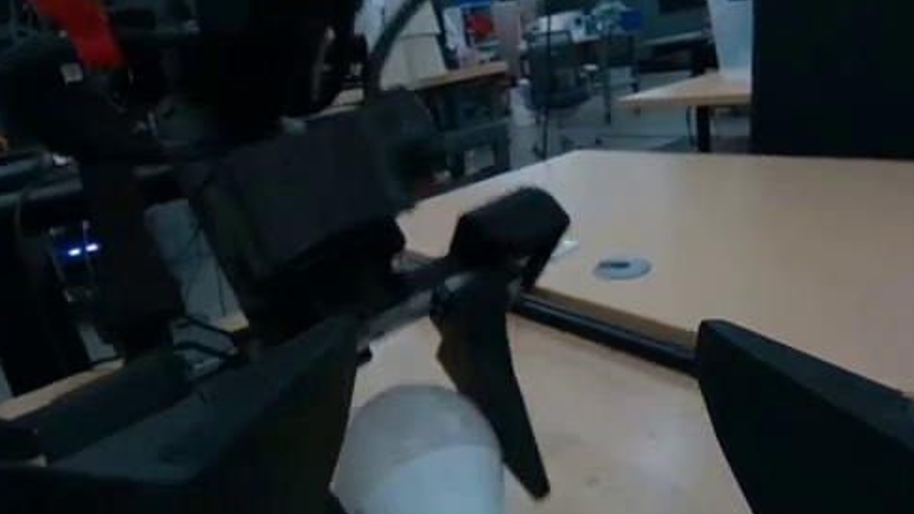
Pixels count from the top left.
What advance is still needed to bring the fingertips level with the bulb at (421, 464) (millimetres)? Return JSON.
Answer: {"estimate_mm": 56}
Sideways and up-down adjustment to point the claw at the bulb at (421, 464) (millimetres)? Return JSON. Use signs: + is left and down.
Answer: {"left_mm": 24, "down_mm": 76}
